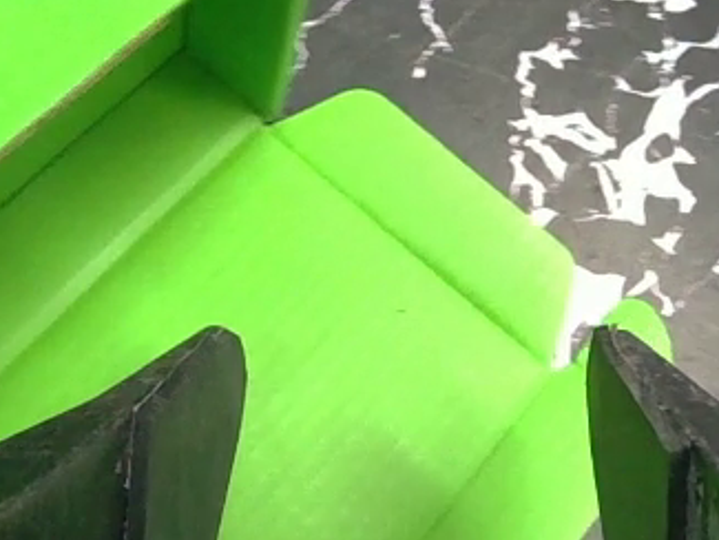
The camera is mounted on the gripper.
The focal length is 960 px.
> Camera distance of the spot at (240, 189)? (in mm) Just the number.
199
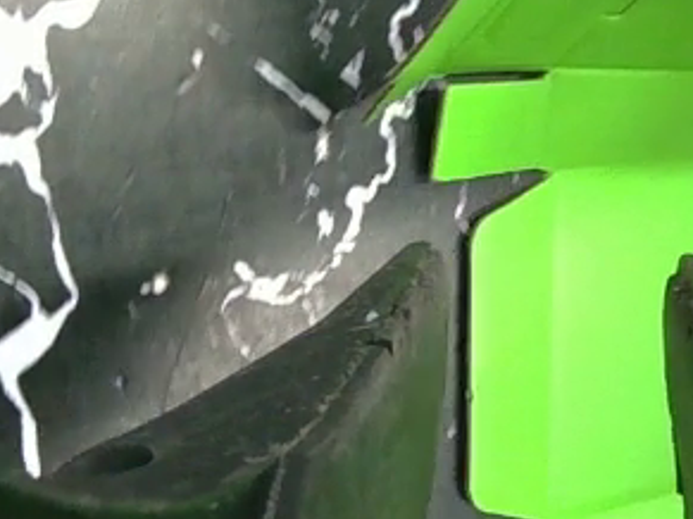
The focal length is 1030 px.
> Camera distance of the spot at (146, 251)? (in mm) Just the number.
187
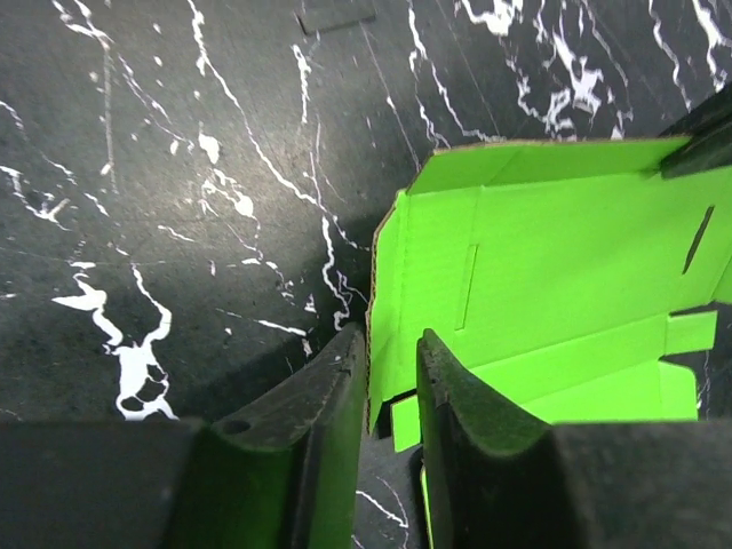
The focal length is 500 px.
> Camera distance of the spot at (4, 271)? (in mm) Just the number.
150
